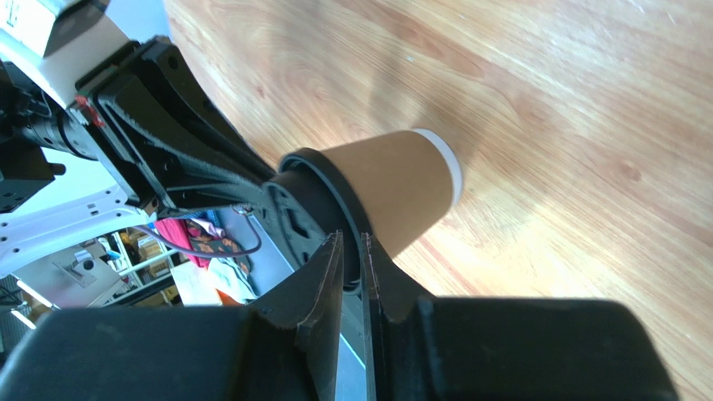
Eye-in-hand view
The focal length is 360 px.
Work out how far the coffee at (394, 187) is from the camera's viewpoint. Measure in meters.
0.192
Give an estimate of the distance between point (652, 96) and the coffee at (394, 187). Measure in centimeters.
11.3
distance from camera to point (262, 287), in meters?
0.851
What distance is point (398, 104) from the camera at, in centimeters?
24.8
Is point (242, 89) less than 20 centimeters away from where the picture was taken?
Nope
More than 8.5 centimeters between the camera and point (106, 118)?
Yep
